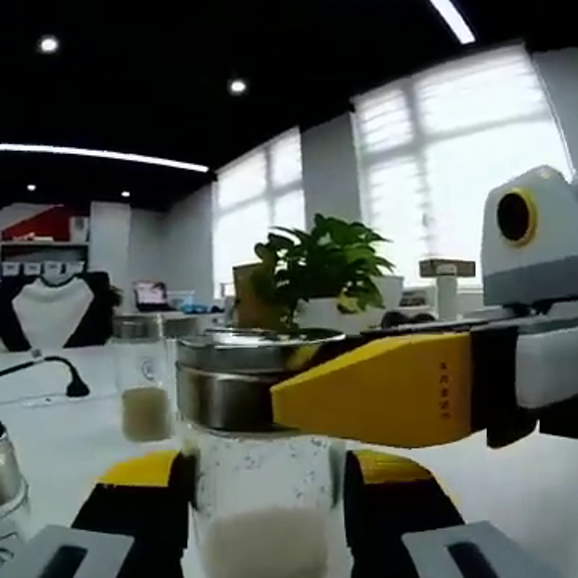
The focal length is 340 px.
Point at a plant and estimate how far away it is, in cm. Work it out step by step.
Location: (327, 261)
Endpoints: (251, 281), (378, 254)
Apparent size = sqrt((378 - 251)^2 + (281 - 254)^2) = 130 px
Real size: about 36.0 cm
Depth = focal length * real size / apparent size = 340 * 36.0 / 130 = 94.2 cm
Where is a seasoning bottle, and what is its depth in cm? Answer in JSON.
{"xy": [138, 341], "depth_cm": 29.1}
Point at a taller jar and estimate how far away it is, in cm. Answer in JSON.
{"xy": [269, 481], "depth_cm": 8.8}
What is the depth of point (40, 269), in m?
4.00
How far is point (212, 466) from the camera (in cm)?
9.2
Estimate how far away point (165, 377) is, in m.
0.32
